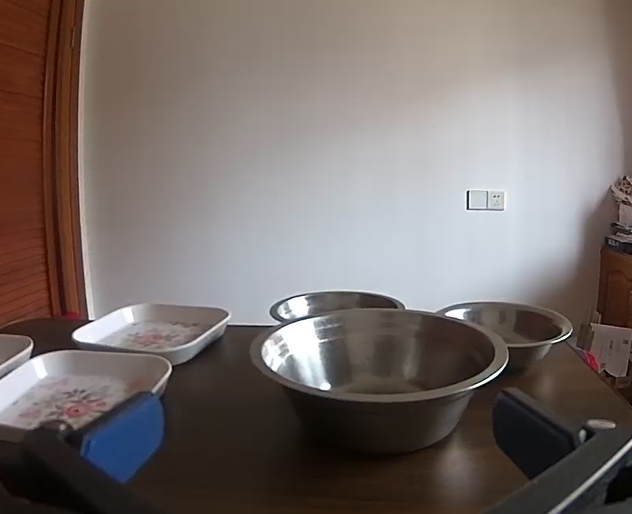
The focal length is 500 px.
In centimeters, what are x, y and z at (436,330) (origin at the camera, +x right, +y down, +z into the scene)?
(9.1, 5.6, 36.9)

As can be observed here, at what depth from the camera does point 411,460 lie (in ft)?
0.91

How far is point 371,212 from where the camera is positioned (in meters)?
2.14

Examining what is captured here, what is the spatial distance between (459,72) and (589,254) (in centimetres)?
99.2

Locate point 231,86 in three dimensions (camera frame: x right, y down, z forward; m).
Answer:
(-0.383, -0.765, 2.133)

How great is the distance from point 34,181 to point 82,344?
0.97 metres

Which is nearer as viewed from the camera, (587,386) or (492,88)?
(587,386)

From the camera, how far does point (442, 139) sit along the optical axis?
6.723ft

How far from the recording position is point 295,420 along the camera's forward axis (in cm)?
33.5

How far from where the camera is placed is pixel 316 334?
0.39 meters

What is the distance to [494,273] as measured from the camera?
209.8 cm

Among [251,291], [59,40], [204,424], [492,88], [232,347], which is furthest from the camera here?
[251,291]

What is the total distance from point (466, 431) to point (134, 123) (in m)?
2.27

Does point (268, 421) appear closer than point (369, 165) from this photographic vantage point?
Yes

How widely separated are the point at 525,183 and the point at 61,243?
5.933ft

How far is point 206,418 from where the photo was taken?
0.34 meters

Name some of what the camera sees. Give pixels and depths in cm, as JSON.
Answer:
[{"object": "largest bowl", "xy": [375, 375], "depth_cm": 38.1}]

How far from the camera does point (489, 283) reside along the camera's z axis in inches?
82.97
